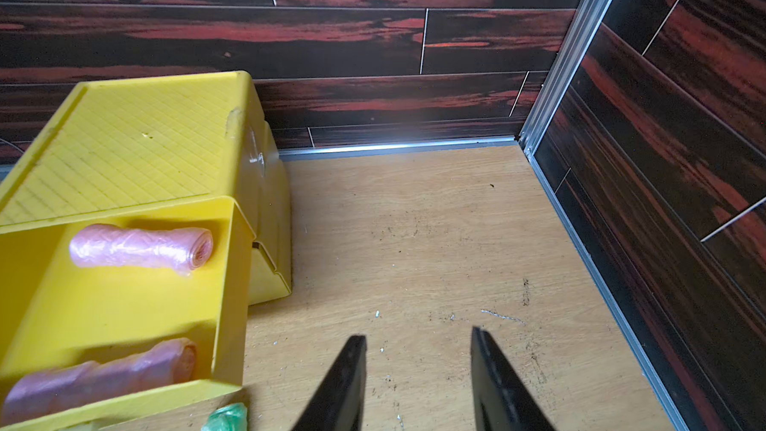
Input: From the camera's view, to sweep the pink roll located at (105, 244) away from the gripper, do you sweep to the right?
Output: No.
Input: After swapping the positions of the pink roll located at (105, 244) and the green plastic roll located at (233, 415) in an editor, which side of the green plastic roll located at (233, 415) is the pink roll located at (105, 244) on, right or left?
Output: Right.
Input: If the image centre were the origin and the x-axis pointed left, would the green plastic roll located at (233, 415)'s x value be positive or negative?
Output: Positive.
